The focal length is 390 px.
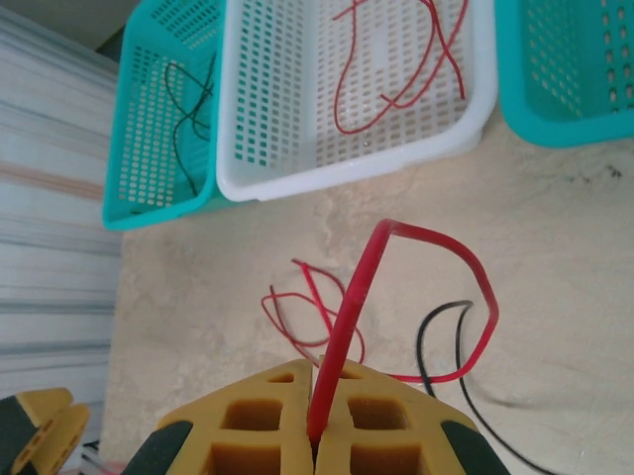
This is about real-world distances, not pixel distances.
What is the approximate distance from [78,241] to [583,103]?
800 mm

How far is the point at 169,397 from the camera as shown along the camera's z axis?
564 millimetres

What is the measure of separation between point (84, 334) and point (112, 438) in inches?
7.83

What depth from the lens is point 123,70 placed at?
0.592 metres

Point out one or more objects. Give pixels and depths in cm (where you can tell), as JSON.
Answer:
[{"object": "red cable", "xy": [368, 271]}, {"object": "white basket", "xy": [249, 119], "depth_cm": 41.2}]

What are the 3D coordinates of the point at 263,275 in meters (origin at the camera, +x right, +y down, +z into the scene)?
(-0.063, 0.050, 0.479)

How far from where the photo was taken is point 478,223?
325 millimetres

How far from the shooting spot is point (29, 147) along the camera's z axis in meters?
0.689

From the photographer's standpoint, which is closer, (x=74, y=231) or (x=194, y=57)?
(x=194, y=57)

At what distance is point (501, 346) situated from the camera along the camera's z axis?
0.984 ft

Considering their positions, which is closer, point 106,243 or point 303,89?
point 303,89

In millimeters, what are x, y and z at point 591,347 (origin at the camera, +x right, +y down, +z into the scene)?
(189, 77, 264)

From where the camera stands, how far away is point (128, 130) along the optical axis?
1.917ft

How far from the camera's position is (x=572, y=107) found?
26.5cm

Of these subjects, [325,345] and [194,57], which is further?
[194,57]

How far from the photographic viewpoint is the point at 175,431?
0.201 ft

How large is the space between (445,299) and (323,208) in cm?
16.7

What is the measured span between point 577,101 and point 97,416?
34.51 inches
